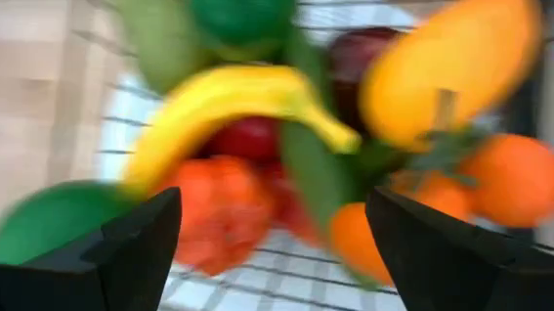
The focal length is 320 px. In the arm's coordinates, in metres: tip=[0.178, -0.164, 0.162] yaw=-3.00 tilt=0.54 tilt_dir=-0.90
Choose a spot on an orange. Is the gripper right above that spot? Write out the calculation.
Orange: pixel (509, 165)
Spot straight below the gripper: (299, 189)
Offset right in the image ≈ 0.096 m
Offset up in the image ≈ 0.013 m
Image right, in the arm's axes = (cos(yaw), sin(yaw)) = (cos(-3.00), sin(-3.00)) = (-0.990, -0.141)
Image up, in the arm's axes = (-sin(yaw), cos(yaw)) = (0.141, -0.990)
Move = offset right * image right + offset up * image up = 0.096 * (-0.990, -0.141) + 0.013 * (0.141, -0.990) = (-0.093, -0.026) m
New position = tip + move = (0.178, -0.164) + (-0.093, -0.026) = (0.085, -0.190) m
Distance to move = sqrt((-0.093)^2 + (-0.026)^2) = 0.097 m
Lined up (within 0.02 m)? 0.097 >= 0.02, so no
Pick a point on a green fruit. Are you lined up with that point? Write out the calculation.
Green fruit: pixel (70, 207)
Spot straight below the gripper: (299, 189)
Offset right in the image ≈ -0.105 m
Offset up in the image ≈ -0.008 m
Image right, in the arm's axes = (cos(yaw), sin(yaw)) = (cos(-3.00), sin(-3.00)) = (-0.990, -0.141)
Image up, in the arm's axes = (-sin(yaw), cos(yaw)) = (0.141, -0.990)
Move = offset right * image right + offset up * image up = -0.105 * (-0.990, -0.141) + (-0.008) * (0.141, -0.990) = (0.103, 0.023) m
New position = tip + move = (0.178, -0.164) + (0.103, 0.023) = (0.281, -0.141) m
Distance to move = sqrt(0.103^2 + 0.023^2) = 0.106 m
Lined up (within 0.02 m)? 0.106 >= 0.02, so no
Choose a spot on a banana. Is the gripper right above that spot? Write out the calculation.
Banana: pixel (232, 92)
Spot straight below the gripper: (299, 189)
Offset right in the image ≈ -0.035 m
Offset up in the image ≈ 0.054 m
Image right, in the arm's axes = (cos(yaw), sin(yaw)) = (cos(-3.00), sin(-3.00)) = (-0.990, -0.141)
Image up, in the arm's axes = (-sin(yaw), cos(yaw)) = (0.141, -0.990)
Move = offset right * image right + offset up * image up = -0.035 * (-0.990, -0.141) + 0.054 * (0.141, -0.990) = (0.042, -0.049) m
New position = tip + move = (0.178, -0.164) + (0.042, -0.049) = (0.220, -0.213) m
Distance to move = sqrt(0.042^2 + (-0.049)^2) = 0.065 m
Lined up (within 0.02 m)? 0.065 >= 0.02, so no
